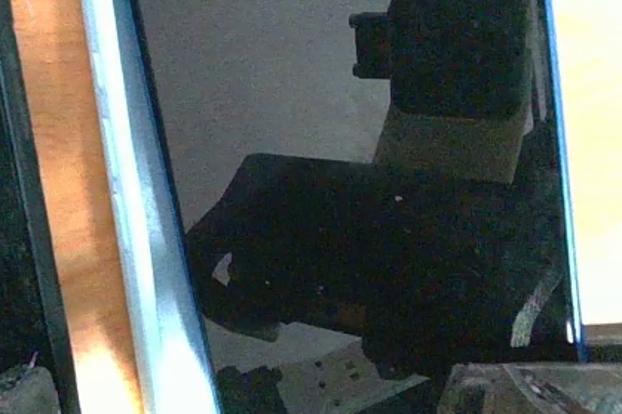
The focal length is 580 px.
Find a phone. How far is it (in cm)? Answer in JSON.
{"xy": [319, 23], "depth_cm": 10.2}
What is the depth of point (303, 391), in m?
0.116
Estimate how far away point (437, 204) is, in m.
0.102
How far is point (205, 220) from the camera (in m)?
0.112
